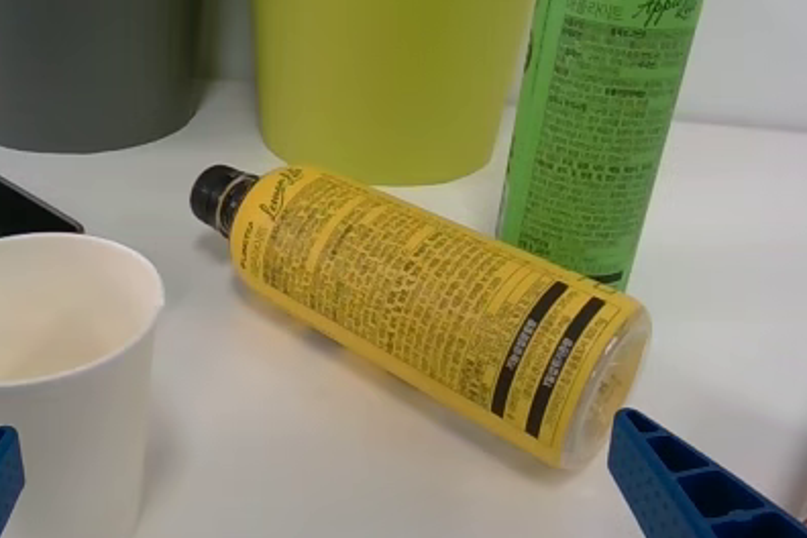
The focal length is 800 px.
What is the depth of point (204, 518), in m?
0.253
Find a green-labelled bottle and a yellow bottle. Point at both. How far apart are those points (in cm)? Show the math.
Green-labelled bottle: at (616, 11), depth ~ 29.5 cm
Yellow bottle: at (553, 363), depth ~ 25.2 cm
Difference across the image ~ 12.7 cm
Depth difference = 29.5 - 25.2 = 4.3 cm
Total distance = sqrt(difference across the image**2 + depth difference**2) = sqrt(12.7**2 + 4.3**2) = 13.4 cm
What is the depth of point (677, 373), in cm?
33.3
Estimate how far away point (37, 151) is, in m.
0.497
